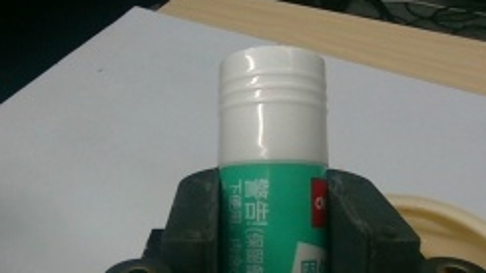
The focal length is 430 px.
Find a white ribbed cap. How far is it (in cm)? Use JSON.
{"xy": [271, 76], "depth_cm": 8.0}
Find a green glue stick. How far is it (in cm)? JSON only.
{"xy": [273, 152], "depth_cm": 7.8}
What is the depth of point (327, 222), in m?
0.085
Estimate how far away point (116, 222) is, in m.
0.299
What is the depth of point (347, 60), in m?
0.400
